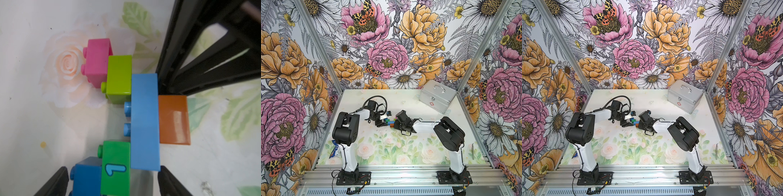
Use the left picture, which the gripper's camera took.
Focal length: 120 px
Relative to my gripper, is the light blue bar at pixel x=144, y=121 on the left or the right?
right
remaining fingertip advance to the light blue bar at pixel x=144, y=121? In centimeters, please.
0.9
